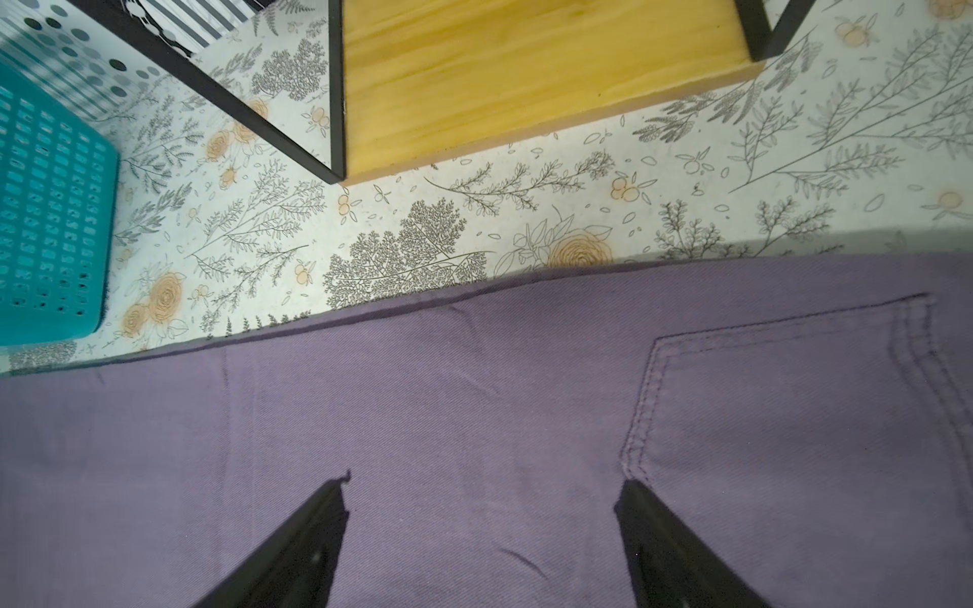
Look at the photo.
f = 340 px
For a person standing where the camera is and facing the same way, which hand, right or left, is nearer to the stitched back pocket?
A. right
B. left
A
A card covers exactly one half of the image, right or left. Which half must it be if the stitched back pocket is hidden?
A. left
B. right
B
